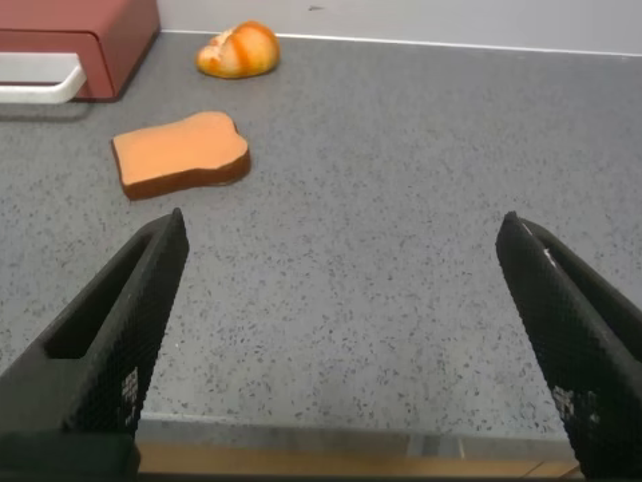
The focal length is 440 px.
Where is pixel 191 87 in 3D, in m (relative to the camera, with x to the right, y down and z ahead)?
(-0.155, -0.184, 0.517)

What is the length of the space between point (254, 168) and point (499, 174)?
0.777 ft

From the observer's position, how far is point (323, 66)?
573 mm

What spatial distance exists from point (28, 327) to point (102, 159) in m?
0.19

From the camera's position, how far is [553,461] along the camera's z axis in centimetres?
26.1

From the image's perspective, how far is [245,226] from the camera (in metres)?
0.36

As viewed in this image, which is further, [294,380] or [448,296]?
[448,296]

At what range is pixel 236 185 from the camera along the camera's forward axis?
39.6 centimetres

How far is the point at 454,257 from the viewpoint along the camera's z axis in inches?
13.69

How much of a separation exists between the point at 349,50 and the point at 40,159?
41.5 cm

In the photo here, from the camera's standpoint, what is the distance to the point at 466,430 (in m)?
0.25

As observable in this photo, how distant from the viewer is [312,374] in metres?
0.27

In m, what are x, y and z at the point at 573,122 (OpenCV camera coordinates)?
(0.288, -0.135, 0.503)

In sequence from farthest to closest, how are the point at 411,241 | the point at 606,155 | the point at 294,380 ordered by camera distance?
the point at 606,155
the point at 411,241
the point at 294,380

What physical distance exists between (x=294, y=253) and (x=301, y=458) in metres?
0.15

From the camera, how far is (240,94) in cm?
51.2

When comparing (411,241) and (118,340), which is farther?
(411,241)

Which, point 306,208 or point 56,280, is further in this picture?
point 306,208

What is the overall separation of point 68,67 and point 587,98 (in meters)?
0.60

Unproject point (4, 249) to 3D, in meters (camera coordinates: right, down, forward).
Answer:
(-0.248, 0.007, 0.331)

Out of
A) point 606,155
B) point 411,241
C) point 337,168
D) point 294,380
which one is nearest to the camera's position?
point 294,380

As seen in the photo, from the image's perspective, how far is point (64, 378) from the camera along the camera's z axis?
0.07m

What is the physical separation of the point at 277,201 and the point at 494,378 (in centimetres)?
22.0
